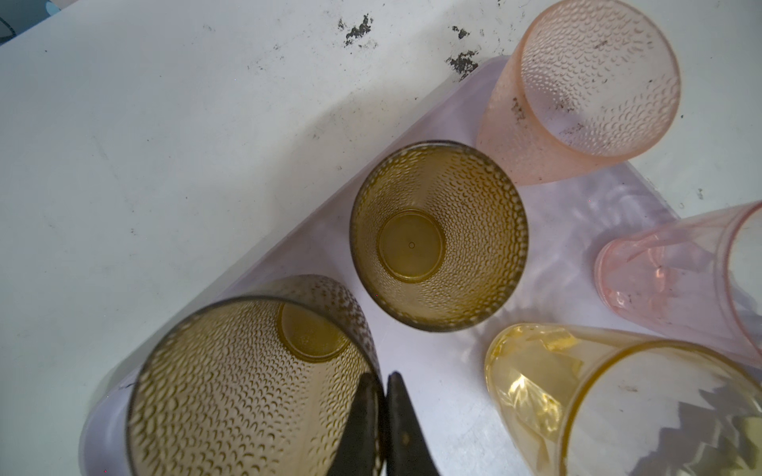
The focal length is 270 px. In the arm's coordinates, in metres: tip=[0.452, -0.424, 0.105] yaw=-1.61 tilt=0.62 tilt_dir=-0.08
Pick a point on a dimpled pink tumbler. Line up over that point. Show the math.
Dimpled pink tumbler: at (577, 90)
Going straight down, the gripper lands at: (372, 333)
Error right in the picture ≈ 0.121 m
Error up in the picture ≈ 0.138 m
Picture right, in the arm's axes = (cos(yaw), sin(yaw)) = (cos(-1.61), sin(-1.61)) = (-0.039, -0.999)
Picture up, in the arm's axes = (-sin(yaw), cos(yaw)) = (0.999, -0.039)
Move = error right · picture right + error up · picture up = 0.121 · (-0.039, -0.999) + 0.138 · (0.999, -0.039) = (0.133, -0.126) m
Target = tip + move = (0.452, -0.424) + (0.133, -0.126) = (0.585, -0.550) m
Distance to move = √(0.133² + (-0.126)²) = 0.183 m
Lined up before moving (within 0.02 m)? 0.183 ≥ 0.02, so no
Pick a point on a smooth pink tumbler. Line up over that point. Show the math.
Smooth pink tumbler: at (667, 276)
Going straight down, the gripper lands at: (372, 333)
Error right in the picture ≈ 0.148 m
Error up in the picture ≈ 0.036 m
Picture right, in the arm's axes = (cos(yaw), sin(yaw)) = (cos(-1.61), sin(-1.61)) = (-0.039, -0.999)
Picture up, in the arm's axes = (-sin(yaw), cos(yaw)) = (0.999, -0.039)
Move = error right · picture right + error up · picture up = 0.148 · (-0.039, -0.999) + 0.036 · (0.999, -0.039) = (0.030, -0.149) m
Target = tip + move = (0.452, -0.424) + (0.030, -0.149) = (0.482, -0.573) m
Distance to move = √(0.030² + (-0.149)²) = 0.152 m
Lined up before moving (within 0.02 m)? 0.152 ≥ 0.02, so no
